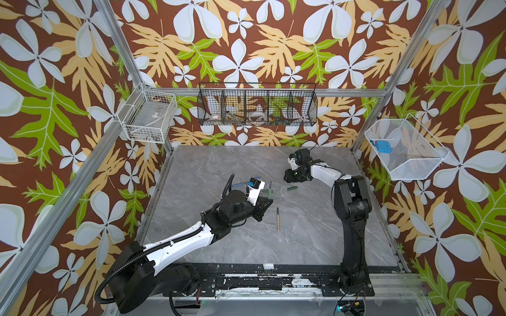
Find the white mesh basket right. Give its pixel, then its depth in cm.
(408, 151), 82.4 cm
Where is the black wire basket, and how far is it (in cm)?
(223, 103), 98.6 cm
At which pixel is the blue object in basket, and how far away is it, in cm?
(384, 146), 87.2 cm
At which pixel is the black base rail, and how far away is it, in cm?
(218, 280), 77.2 cm
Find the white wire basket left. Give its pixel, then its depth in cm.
(148, 116), 87.4 cm
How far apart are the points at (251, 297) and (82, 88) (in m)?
0.936
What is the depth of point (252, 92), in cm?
93.8
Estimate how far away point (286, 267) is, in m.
0.820
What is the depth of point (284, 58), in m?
0.842
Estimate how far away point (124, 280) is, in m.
0.428
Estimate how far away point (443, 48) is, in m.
0.690
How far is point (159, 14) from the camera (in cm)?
72.4
